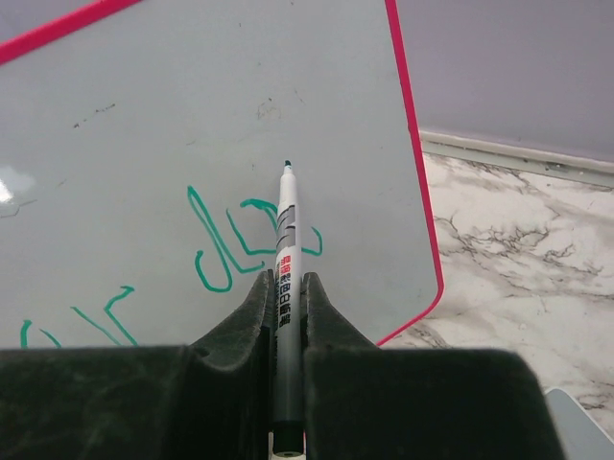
Looking at the point at x=301, y=287 and the point at x=184, y=215, what sits nearer the lens is the point at x=301, y=287.
The photo places the point at x=275, y=98 at a depth of 19cm.
Looking through the camera, the point at x=128, y=46 is about 15cm away.
Relative to the camera, the point at x=518, y=253 is deeper than the point at x=213, y=164 by 19cm.
The point at x=102, y=293 lies at roughly 20cm from the camera.
